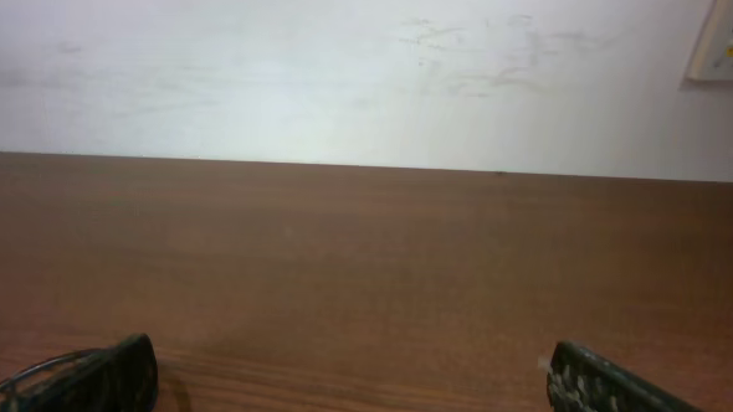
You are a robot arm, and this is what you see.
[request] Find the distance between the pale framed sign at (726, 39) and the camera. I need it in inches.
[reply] 19.1 inches
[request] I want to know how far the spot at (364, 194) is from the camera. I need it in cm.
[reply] 55.3 centimeters
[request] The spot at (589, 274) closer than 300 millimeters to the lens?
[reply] no
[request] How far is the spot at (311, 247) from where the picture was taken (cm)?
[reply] 44.0 centimeters
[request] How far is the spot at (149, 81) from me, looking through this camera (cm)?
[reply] 61.0 centimeters
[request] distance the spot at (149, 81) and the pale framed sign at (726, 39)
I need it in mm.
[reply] 768 millimeters
